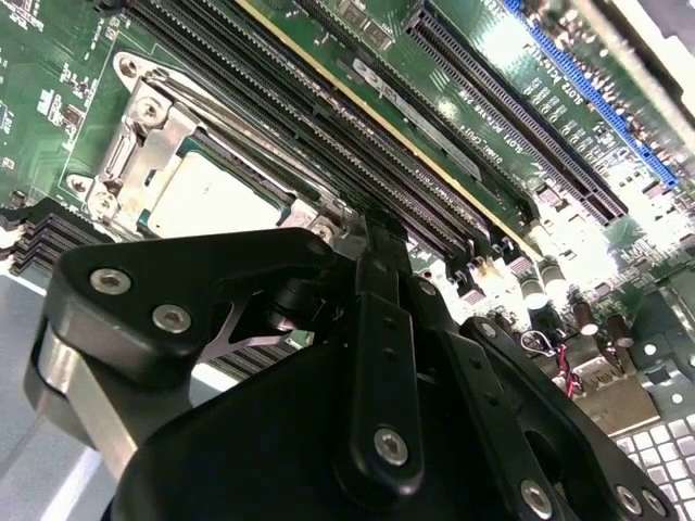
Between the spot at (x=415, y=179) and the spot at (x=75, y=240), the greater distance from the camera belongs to the spot at (x=75, y=240).
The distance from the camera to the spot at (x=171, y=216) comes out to 6 in.
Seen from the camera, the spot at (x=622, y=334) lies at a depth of 6 in.
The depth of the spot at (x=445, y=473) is 3 in.
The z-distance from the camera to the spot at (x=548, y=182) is 5 in.
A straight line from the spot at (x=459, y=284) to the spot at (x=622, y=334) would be 3 in long.
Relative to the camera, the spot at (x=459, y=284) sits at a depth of 6 in.
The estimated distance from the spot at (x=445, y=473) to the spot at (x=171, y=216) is 5 in.
